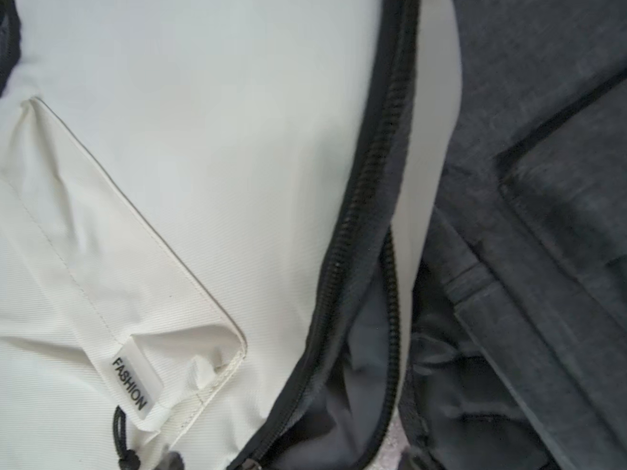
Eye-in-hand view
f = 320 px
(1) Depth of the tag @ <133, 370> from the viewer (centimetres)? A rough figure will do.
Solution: Around 16 cm.
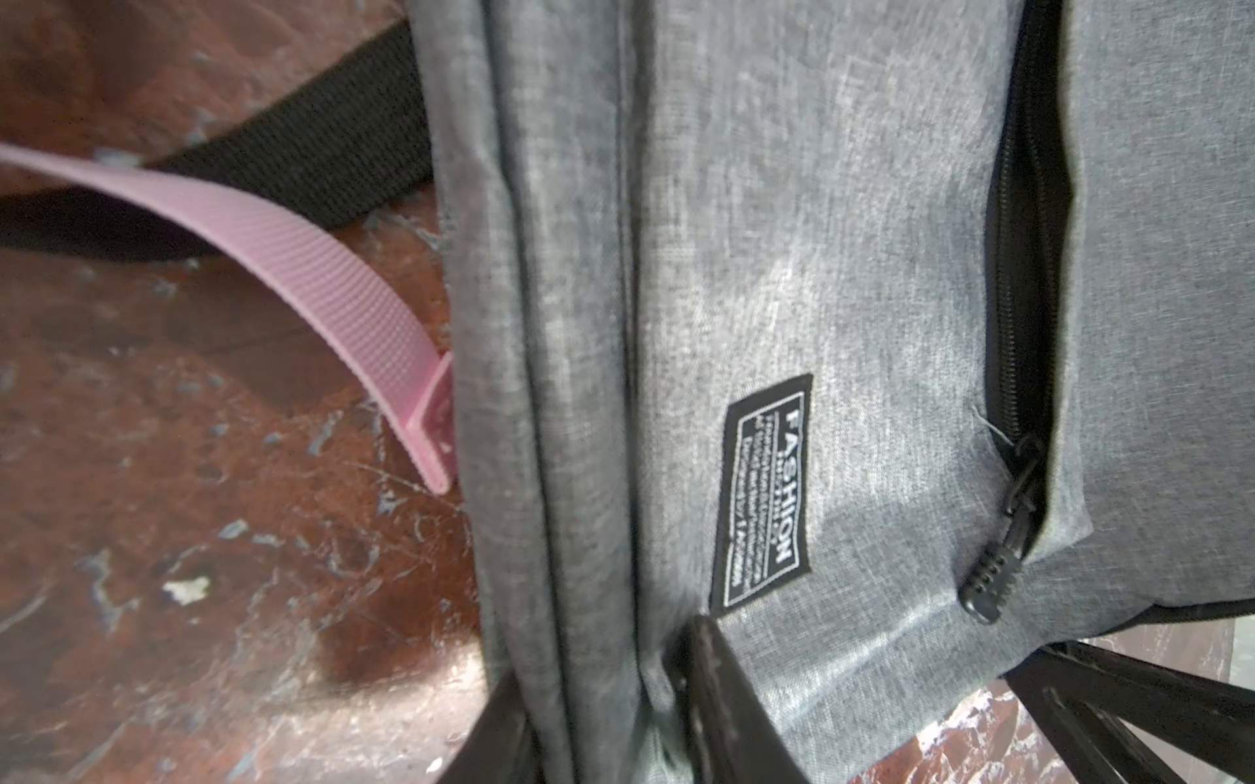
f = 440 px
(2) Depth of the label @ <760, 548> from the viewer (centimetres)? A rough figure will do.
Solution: Around 11 cm.
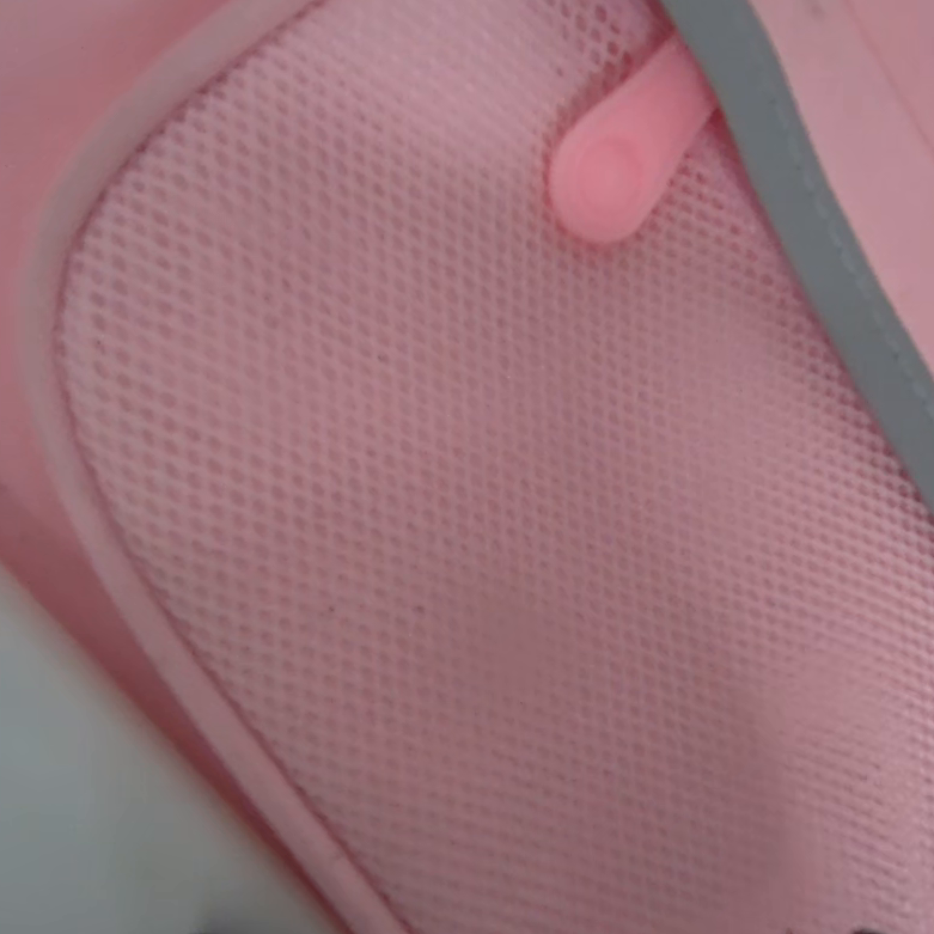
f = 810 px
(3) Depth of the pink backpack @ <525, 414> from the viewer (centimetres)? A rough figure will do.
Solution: Around 11 cm.
